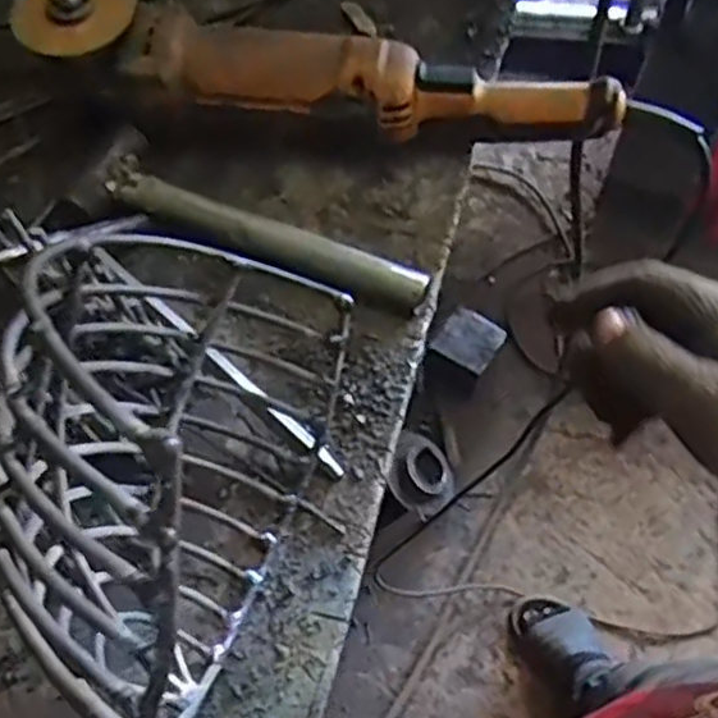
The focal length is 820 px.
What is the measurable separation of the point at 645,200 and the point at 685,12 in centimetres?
31.5

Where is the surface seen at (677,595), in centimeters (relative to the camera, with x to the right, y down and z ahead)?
(49.9, 37.2, 128.5)

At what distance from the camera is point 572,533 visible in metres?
1.35

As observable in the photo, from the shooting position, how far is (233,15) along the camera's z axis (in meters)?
0.63

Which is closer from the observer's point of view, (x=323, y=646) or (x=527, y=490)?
(x=323, y=646)

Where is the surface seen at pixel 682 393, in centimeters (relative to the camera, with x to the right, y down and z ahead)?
(13.7, 1.5, 35.3)

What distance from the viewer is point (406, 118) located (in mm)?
526

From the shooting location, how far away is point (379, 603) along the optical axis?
1.26 m

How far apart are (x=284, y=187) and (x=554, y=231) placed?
115.2 cm

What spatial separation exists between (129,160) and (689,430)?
1.257ft

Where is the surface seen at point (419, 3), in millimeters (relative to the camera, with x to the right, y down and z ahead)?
(45, -264, 627)

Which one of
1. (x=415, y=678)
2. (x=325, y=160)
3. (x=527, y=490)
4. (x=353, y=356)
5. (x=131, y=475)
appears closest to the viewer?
(x=131, y=475)

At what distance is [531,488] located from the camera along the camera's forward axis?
4.512 ft

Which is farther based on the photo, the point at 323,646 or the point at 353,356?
the point at 353,356

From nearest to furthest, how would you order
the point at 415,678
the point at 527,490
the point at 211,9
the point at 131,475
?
the point at 131,475 < the point at 211,9 < the point at 415,678 < the point at 527,490

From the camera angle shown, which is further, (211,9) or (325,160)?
(211,9)

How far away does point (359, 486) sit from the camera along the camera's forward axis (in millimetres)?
452

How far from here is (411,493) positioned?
50.78 inches

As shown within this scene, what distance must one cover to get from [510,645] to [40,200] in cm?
100.6

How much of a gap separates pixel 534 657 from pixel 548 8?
4.211ft

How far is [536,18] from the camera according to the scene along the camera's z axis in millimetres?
1755

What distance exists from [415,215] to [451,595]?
0.89 metres

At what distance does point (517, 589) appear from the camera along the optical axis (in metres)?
1.31
